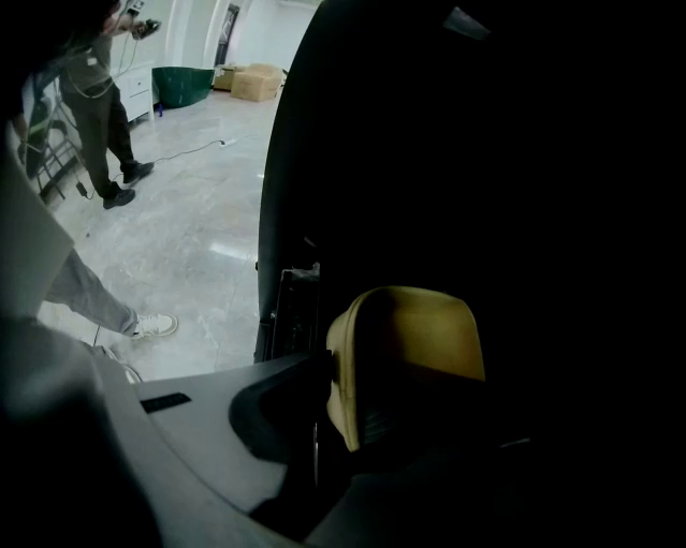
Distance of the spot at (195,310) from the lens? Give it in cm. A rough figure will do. 60
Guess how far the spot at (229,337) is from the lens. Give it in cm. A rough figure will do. 63
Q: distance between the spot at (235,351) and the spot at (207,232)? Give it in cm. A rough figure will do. 68
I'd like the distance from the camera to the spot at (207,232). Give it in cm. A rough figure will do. 76
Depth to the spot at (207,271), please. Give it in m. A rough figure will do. 0.69
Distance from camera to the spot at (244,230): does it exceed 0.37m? Yep.
